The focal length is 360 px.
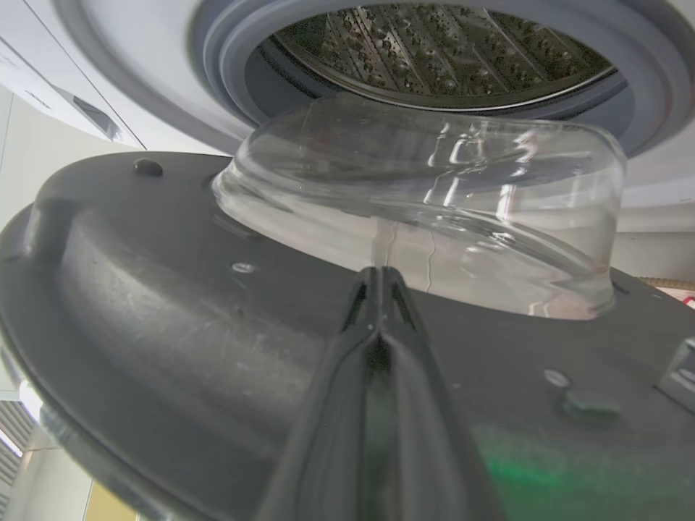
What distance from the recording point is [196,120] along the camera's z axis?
0.375 metres

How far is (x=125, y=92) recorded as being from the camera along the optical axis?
0.301 m

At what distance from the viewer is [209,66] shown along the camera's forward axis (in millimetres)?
255

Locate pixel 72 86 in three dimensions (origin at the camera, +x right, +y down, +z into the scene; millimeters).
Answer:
(-229, -145, 304)

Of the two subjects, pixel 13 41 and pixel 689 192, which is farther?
pixel 689 192

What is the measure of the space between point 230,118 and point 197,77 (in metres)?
0.077

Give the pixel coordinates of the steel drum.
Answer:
(441, 51)

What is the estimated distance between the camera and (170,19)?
0.203 m

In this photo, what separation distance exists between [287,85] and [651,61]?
297 millimetres

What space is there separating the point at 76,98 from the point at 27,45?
90 mm

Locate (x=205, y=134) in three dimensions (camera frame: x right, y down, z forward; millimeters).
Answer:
(-152, -135, 392)

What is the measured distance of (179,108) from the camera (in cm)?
35.0

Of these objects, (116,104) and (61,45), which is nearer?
(61,45)

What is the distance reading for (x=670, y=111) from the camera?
8.08 inches

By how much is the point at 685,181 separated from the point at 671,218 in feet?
0.432

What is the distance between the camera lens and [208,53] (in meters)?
0.236

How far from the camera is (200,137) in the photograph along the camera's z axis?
1.277 feet
